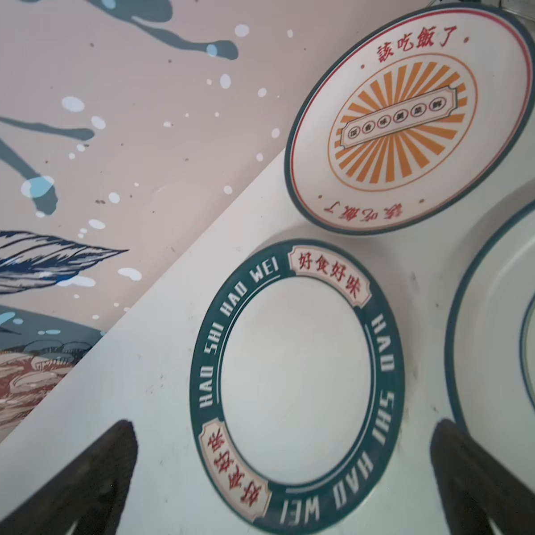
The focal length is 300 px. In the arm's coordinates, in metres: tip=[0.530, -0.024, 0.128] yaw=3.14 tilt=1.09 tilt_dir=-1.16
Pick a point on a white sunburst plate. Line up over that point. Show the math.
White sunburst plate: pixel (415, 114)
Where the gripper would land: (386, 431)
Error right in the image ≈ 0.054 m
Error up in the image ≈ 0.195 m
Image right, in the arm's axes = (cos(yaw), sin(yaw)) = (cos(3.14), sin(3.14)) = (-1.000, 0.002)
Image up, in the arm's axes = (-sin(yaw), cos(yaw)) = (-0.002, -1.000)
Move = error right * image right + error up * image up = 0.054 * (-1.000, 0.002) + 0.195 * (-0.002, -1.000) = (-0.054, -0.195) m
New position = tip + move = (0.530, -0.024) + (-0.054, -0.195) = (0.476, -0.219) m
Length of the move = sqrt((-0.054)^2 + (-0.195)^2) = 0.202 m
Already lined up (within 0.02 m)? 0.202 >= 0.02, so no
